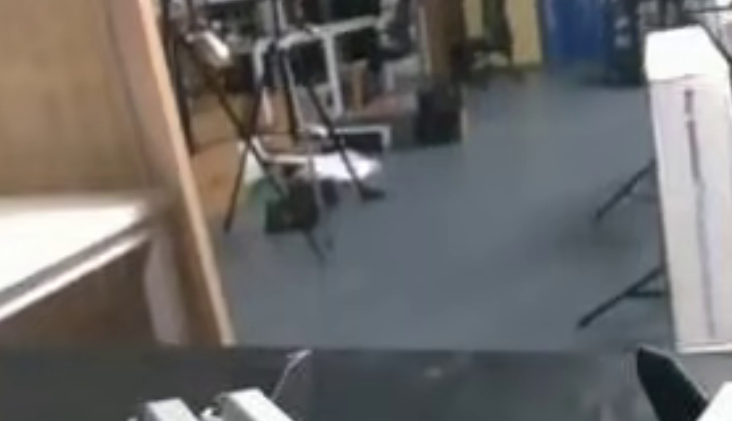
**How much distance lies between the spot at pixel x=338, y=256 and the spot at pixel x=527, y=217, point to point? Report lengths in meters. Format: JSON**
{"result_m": 0.820}

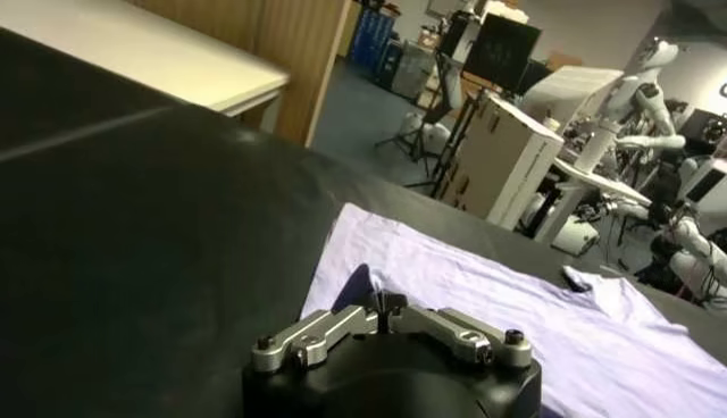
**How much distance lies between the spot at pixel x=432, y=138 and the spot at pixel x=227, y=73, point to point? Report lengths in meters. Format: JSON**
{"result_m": 2.969}

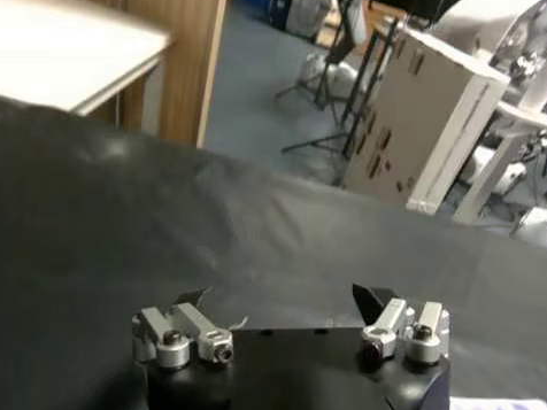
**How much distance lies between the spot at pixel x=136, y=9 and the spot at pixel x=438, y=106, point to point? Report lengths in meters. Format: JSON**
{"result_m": 0.936}

